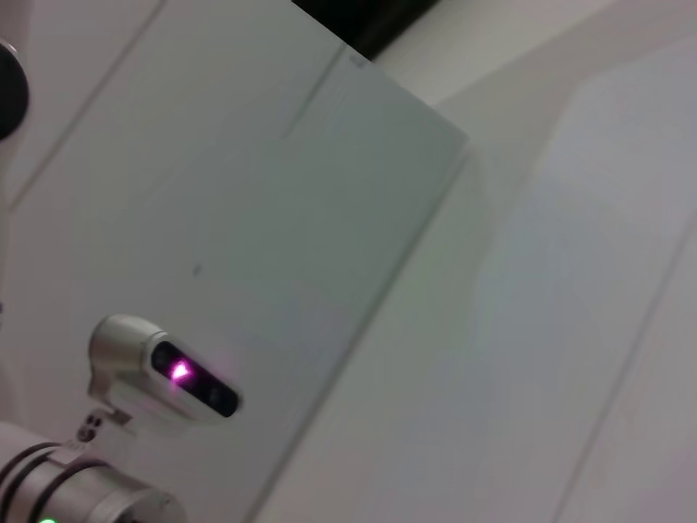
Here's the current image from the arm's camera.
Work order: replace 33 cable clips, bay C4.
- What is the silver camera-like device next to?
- It is next to a silver cylindrical part with black cables around it.
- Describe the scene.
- The view is tilted and mostly filled with plain pale panels separated by thin seams. At the lower left is a silver device with a dark front and a glowing pink light, beside a silver cylindrical part wrapped with black cables. A dark gap shows at the top.
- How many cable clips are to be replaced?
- 33 cable clips
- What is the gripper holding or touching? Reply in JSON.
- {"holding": null, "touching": null}
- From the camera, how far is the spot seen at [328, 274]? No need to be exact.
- 128 centimetres
